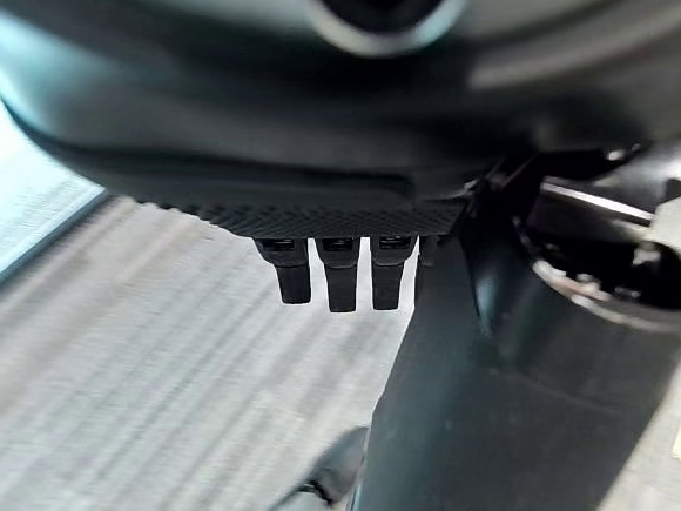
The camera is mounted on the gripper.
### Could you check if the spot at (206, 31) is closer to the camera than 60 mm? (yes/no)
yes

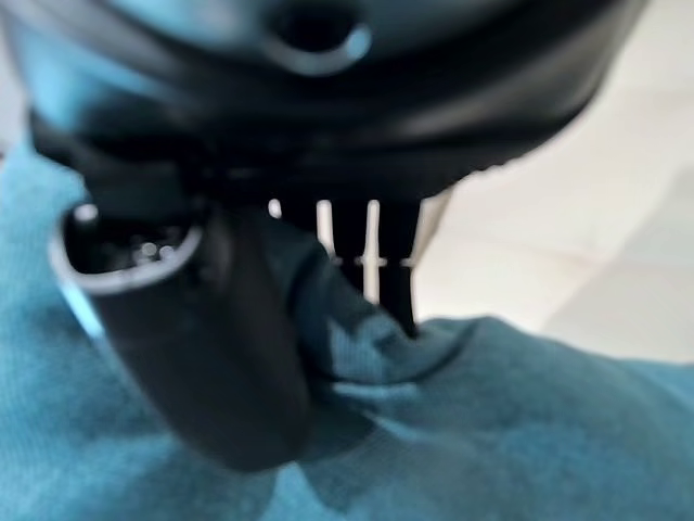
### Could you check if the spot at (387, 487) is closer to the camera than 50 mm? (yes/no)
no

